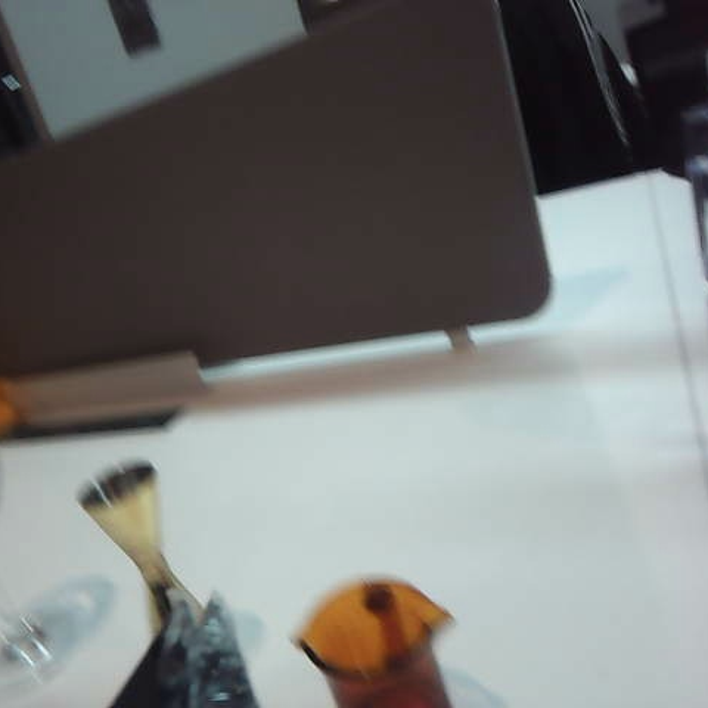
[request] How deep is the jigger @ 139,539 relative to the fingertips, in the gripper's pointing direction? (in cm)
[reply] That'd be 19.4 cm.
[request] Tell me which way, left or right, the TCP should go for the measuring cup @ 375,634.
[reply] Right for the measuring cup @ 375,634.
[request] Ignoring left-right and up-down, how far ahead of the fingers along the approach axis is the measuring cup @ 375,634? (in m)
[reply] 0.137 m forward.
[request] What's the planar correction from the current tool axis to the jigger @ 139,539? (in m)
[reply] Shift 0.062 m left and 0.195 m down.
